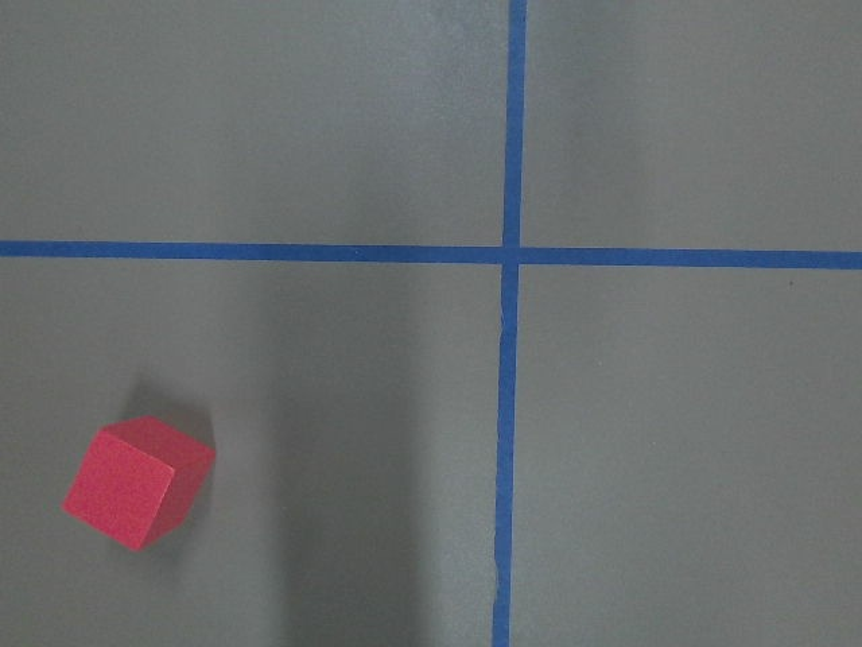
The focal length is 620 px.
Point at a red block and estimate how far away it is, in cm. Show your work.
Location: (142, 472)
Edge pixels: (108, 535), (168, 424)
Apparent size = sqrt((168 - 108)^2 + (535 - 424)^2) = 126 px
Real size ≈ 6.9 cm
Depth = focal length * real size / apparent size = 620 * 6.9 / 126 = 34.0 cm
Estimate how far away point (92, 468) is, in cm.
33.5
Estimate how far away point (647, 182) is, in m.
0.363
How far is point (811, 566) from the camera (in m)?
0.358
